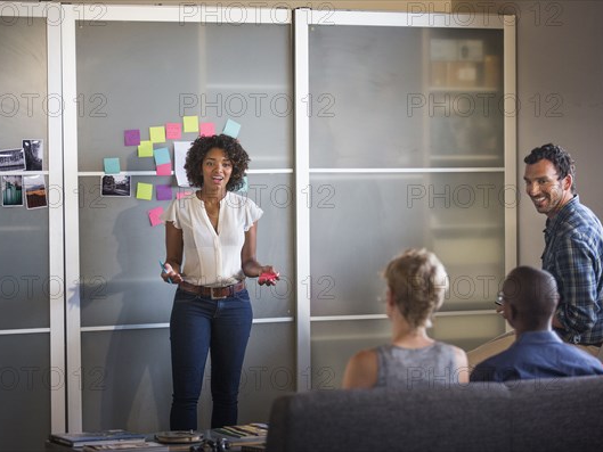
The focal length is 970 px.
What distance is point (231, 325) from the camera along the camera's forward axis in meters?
4.23

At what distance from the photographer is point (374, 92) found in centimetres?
505

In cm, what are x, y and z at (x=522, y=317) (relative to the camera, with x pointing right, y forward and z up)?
(63, 274, -26)

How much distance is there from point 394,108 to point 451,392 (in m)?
2.94

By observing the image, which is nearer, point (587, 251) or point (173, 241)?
point (587, 251)

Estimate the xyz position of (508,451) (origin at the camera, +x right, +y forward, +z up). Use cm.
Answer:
(51, 239, -56)

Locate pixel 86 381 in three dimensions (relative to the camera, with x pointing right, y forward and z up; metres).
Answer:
(-1.06, 4.74, -0.77)

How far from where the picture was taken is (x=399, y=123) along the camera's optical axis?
5.09 metres

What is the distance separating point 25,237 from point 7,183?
27cm

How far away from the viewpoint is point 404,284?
2683 millimetres

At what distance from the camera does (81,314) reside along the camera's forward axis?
4.72 metres

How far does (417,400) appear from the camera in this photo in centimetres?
230

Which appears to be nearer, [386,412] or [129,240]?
[386,412]

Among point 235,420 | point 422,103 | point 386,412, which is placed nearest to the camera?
point 386,412

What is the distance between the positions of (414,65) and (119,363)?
7.12 feet

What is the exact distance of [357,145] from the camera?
503 cm

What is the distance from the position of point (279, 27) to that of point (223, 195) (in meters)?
1.07

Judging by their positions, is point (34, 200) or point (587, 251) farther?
point (34, 200)

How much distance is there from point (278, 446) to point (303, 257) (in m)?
2.74

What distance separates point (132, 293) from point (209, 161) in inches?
33.9

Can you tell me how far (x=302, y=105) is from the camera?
493 cm

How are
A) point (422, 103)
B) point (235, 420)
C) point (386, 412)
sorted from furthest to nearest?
point (422, 103)
point (235, 420)
point (386, 412)

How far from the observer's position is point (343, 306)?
5034 mm
